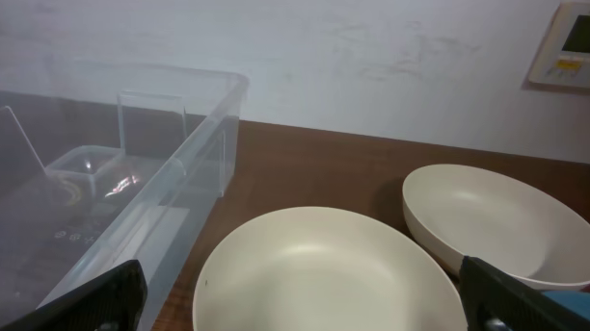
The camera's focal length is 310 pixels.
The scene depth at the cream bowl at pixel [322, 278] is 31 cm.
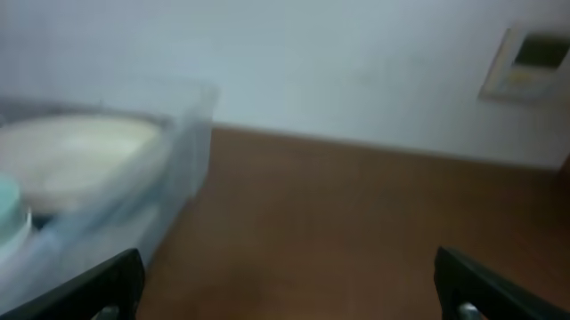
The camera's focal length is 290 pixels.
The scene depth at the container at pixel [178, 178] is 35 cm.
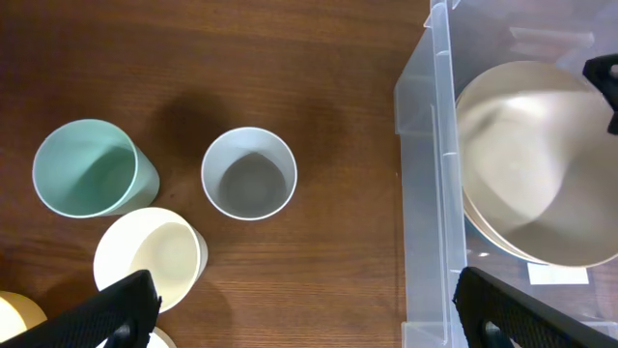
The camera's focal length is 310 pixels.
The scene depth at the teal cup at pixel [85, 169] is 29 cm.
